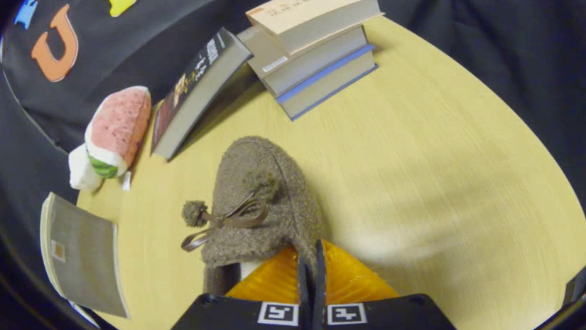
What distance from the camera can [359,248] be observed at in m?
0.198

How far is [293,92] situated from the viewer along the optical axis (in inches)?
11.91

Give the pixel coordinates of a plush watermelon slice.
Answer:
[113,135]

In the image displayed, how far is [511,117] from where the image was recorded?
7.27 inches

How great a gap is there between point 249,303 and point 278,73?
289mm

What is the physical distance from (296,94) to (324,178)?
5.51 inches

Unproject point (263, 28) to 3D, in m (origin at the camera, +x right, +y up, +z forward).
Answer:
(-0.056, 0.254, 0.311)

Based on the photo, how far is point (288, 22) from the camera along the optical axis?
25.3cm

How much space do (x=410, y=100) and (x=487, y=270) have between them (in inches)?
10.26

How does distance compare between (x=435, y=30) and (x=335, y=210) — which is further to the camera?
(x=435, y=30)

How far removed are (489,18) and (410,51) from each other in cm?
43.8

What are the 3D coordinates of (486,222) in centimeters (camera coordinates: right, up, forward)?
(18.0, -7.2, 15.2)

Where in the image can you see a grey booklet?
(82, 254)

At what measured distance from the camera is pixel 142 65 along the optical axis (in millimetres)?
561

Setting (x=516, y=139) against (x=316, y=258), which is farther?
(x=516, y=139)

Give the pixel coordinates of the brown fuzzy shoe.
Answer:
[261, 198]

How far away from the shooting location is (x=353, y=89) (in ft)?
1.053

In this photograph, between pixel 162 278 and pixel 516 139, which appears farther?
pixel 162 278

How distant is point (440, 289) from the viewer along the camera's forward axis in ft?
0.462

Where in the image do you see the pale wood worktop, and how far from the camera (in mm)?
[442,168], 204 mm

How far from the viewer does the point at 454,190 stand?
0.611 feet
